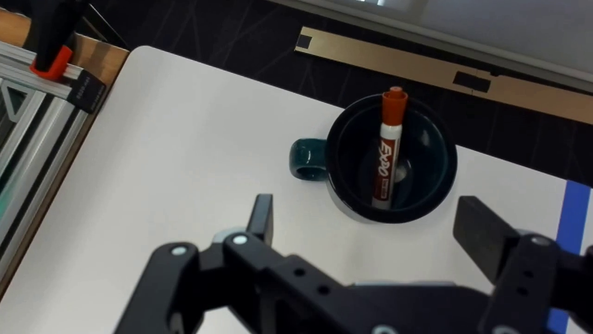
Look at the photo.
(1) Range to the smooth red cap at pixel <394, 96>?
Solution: 10.2 inches
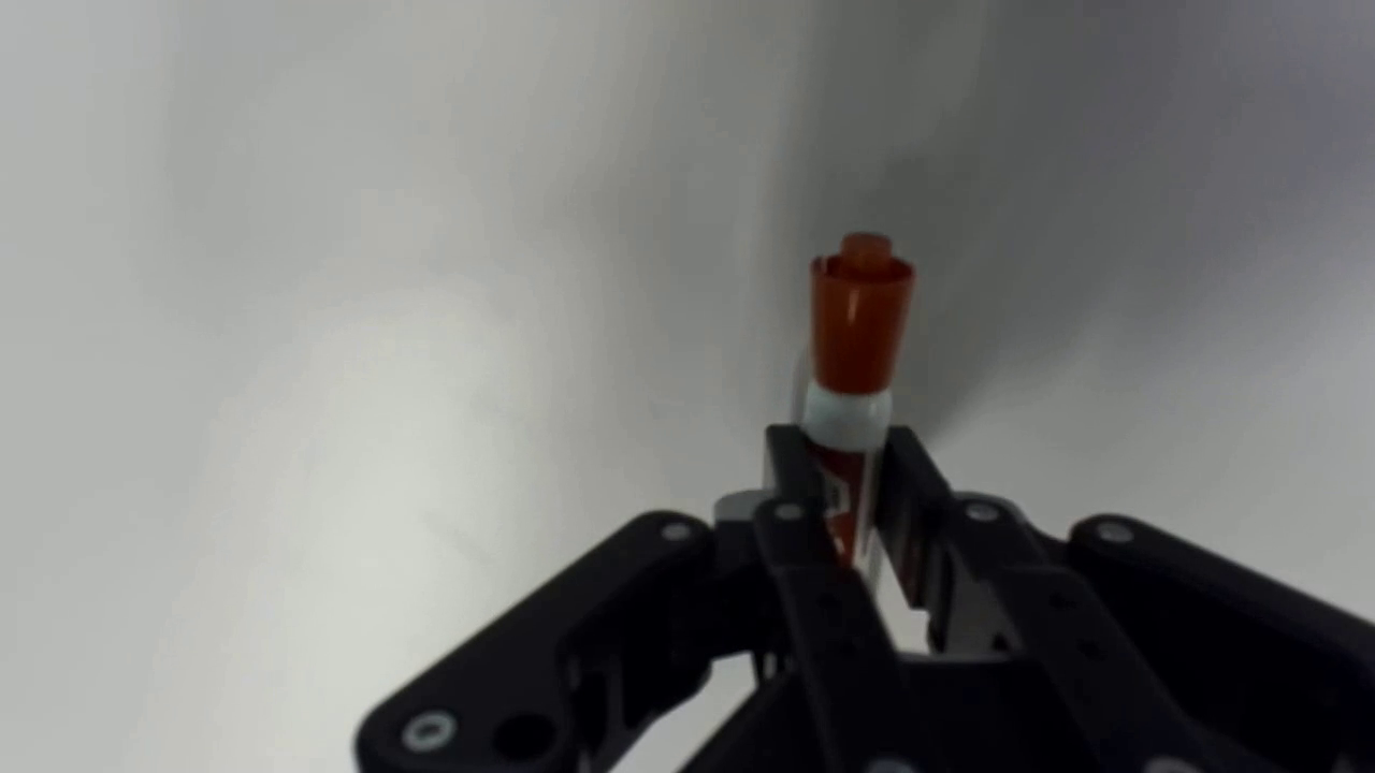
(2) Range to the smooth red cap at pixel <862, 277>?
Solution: 5.7 inches
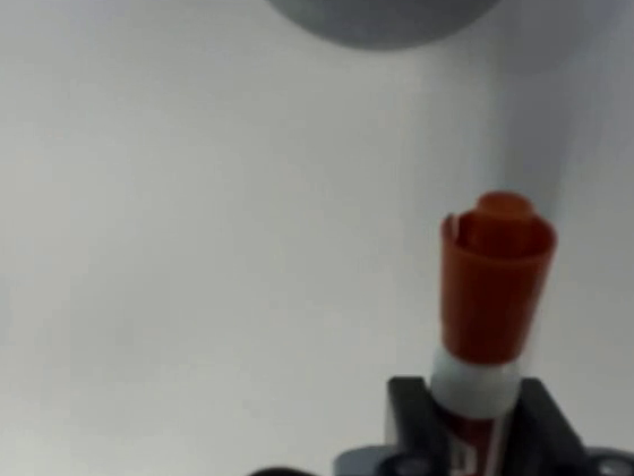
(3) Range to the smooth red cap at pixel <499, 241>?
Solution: 5.6 inches
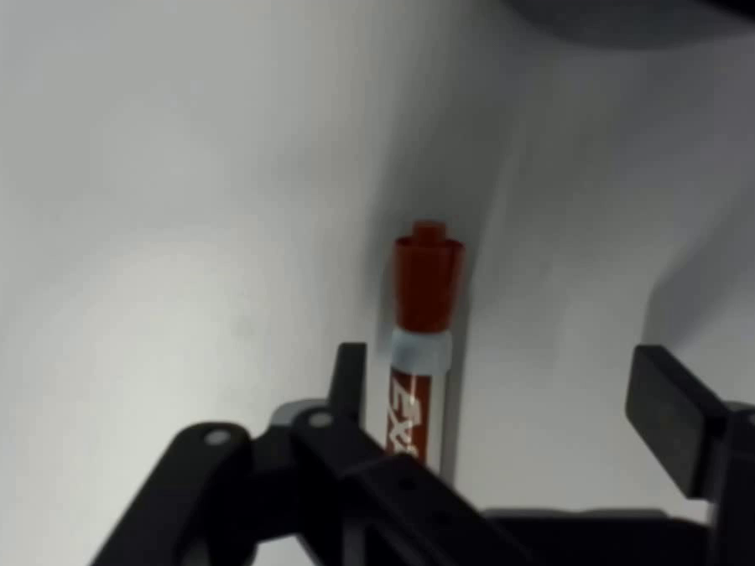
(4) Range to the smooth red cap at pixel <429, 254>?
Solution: 6.3 inches
